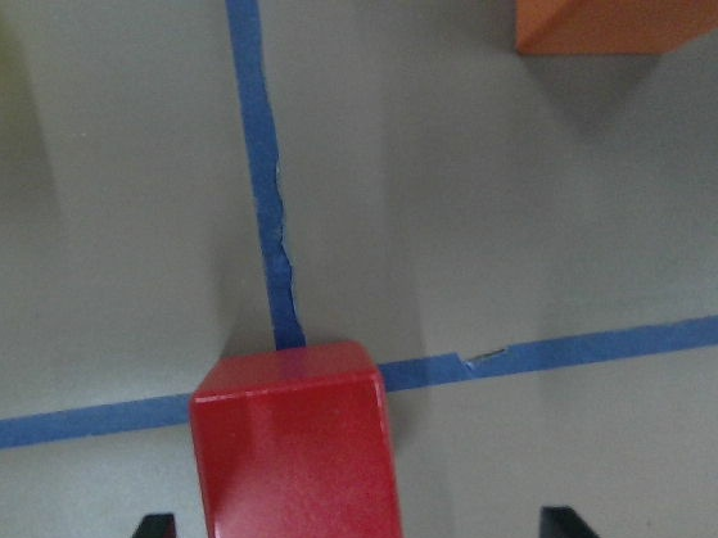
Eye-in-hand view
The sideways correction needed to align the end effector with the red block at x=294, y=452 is 0.6 in left.
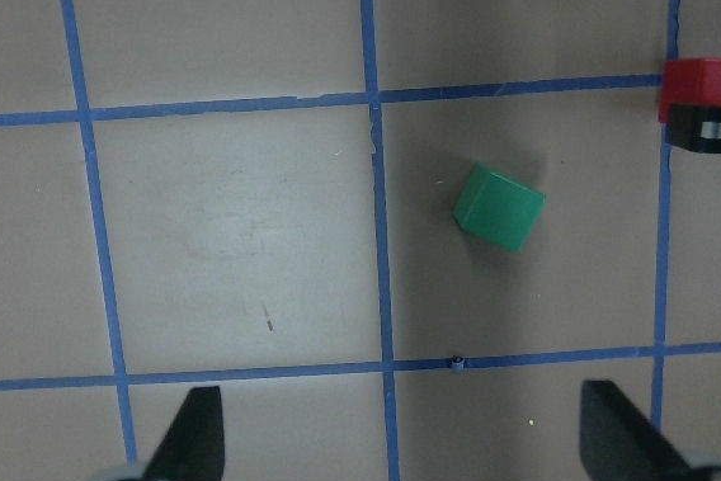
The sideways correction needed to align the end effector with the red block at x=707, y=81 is 9.6 in right.
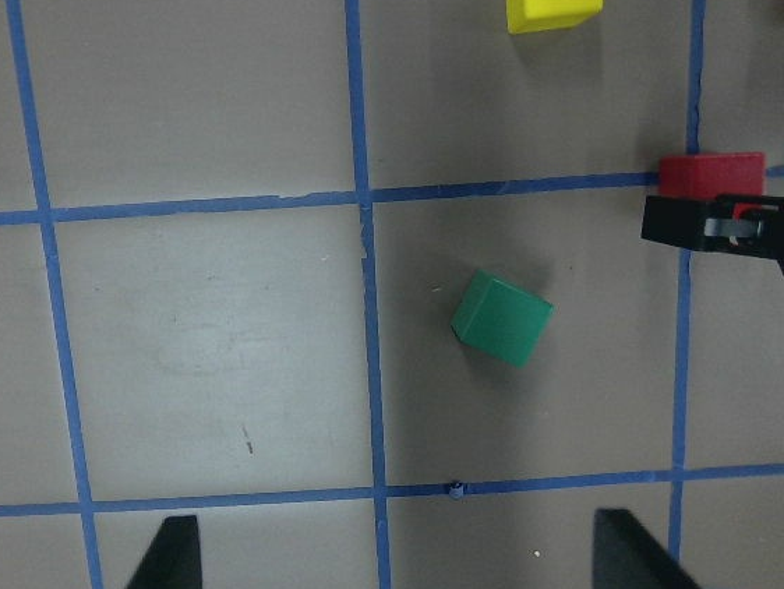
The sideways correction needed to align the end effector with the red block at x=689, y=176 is 8.6 in right.
